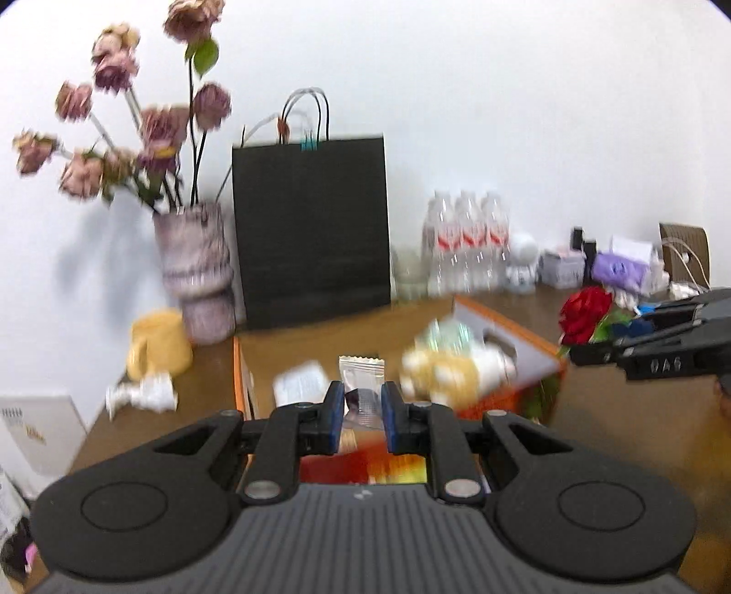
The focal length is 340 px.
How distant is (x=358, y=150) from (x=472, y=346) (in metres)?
0.35

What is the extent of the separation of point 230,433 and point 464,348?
38.1 cm

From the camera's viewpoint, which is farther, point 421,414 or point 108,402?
point 108,402

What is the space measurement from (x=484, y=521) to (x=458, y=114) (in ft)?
2.50

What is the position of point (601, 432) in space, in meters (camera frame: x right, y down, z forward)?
(0.266, 0.142, 0.297)

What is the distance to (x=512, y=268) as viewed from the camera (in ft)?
2.44

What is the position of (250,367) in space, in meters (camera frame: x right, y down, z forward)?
(-0.151, 0.082, 0.434)

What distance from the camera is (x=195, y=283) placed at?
51.9 cm

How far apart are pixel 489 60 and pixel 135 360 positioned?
36.00 inches

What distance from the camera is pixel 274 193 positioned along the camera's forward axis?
1.698 feet

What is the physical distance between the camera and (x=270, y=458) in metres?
0.07

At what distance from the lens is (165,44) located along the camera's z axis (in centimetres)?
44.4

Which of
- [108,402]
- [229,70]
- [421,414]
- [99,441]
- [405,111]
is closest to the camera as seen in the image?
[421,414]

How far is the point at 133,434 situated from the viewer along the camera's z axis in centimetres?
33.5

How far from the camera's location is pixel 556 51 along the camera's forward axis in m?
0.61

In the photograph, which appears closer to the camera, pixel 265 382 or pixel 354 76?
pixel 265 382

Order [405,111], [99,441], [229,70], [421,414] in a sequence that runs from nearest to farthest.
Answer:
[421,414]
[99,441]
[229,70]
[405,111]

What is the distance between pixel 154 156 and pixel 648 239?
4.617 feet

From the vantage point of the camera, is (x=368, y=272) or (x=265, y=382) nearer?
(x=265, y=382)

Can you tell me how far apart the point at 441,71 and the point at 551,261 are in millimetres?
521

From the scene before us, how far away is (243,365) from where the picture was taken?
1.280 ft

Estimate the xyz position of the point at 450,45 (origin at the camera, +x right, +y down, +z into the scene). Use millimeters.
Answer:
(190, -573, 574)

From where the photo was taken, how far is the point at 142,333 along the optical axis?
1.449 ft
